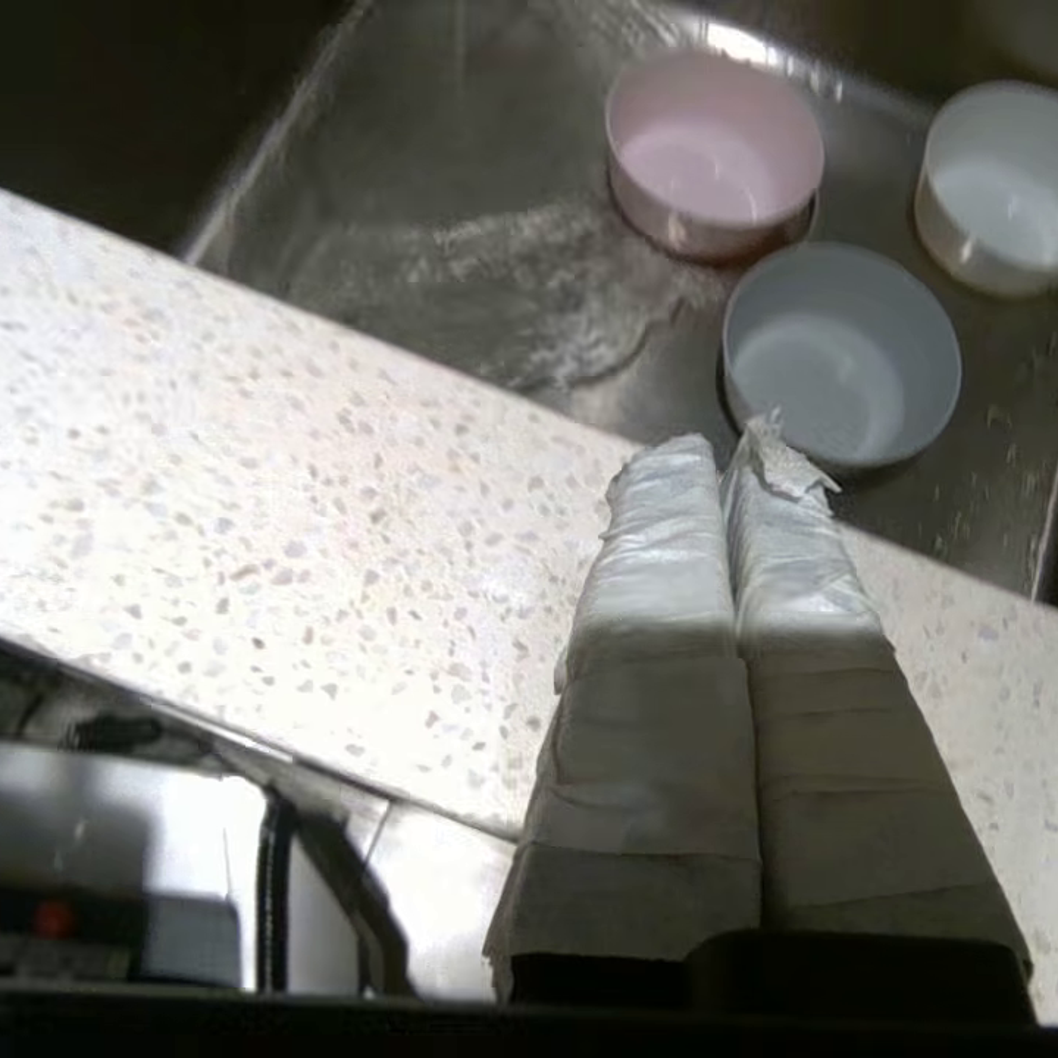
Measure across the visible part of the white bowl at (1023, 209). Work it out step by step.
Real span ≈ 12.1 cm
Edge pixels: (1007, 294), (1047, 88)
Span in pixels = √((1047 - 1007)² + (294 - 88)²) = 210 px
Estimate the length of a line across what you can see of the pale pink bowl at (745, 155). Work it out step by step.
Real span ≈ 11.6 cm
Edge pixels: (610, 155), (823, 155)
Span in pixels = 823 - 610 = 213 px
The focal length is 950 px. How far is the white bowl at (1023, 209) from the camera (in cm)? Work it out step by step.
Depth = focal length · real span / span in pixels = 950 · 12.1 / 210 = 54.7 cm
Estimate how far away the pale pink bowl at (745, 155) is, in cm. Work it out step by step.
Depth = focal length · real span / span in pixels = 950 · 11.6 / 213 = 51.7 cm
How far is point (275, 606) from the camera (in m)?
0.209
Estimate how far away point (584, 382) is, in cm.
48.8
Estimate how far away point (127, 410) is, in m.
0.218
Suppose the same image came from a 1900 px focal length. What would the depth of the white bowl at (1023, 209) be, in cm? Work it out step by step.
Depth = focal length · real span / span in pixels = 1900 · 12.1 / 210 = 109.5 cm
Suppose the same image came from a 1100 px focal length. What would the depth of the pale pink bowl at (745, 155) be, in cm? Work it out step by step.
Depth = focal length · real span / span in pixels = 1100 · 11.6 / 213 = 59.9 cm
